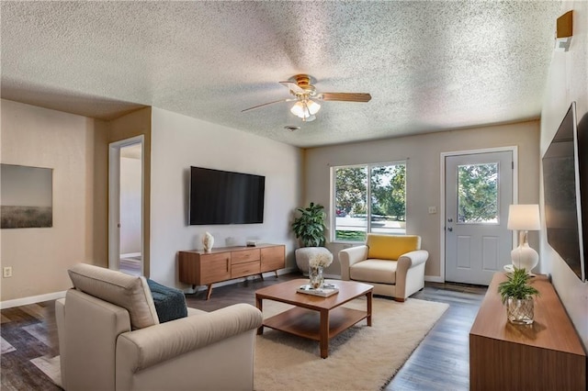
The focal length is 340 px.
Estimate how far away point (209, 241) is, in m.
4.63
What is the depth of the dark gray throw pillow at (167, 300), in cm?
185.8
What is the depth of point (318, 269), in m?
3.25
